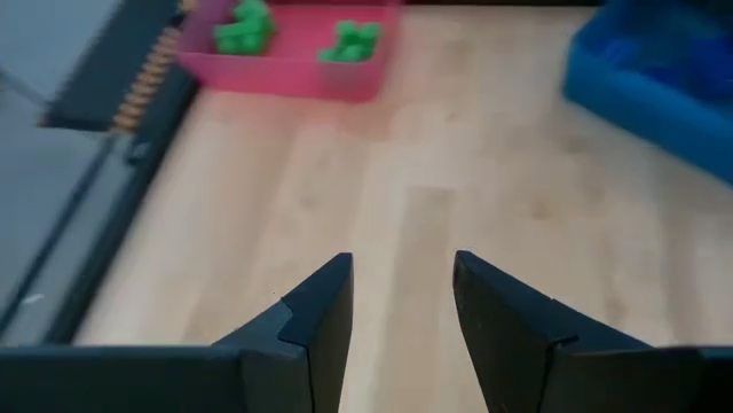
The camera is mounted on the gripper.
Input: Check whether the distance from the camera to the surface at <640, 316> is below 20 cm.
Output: no
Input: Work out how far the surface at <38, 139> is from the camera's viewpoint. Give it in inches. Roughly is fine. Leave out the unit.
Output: 68
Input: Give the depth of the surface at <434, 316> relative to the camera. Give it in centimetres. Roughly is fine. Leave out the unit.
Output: 33
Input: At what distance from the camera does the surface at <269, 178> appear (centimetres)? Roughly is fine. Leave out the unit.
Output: 42
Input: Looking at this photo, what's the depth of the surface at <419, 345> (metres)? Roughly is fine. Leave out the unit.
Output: 0.32
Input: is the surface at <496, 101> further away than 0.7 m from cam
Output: no
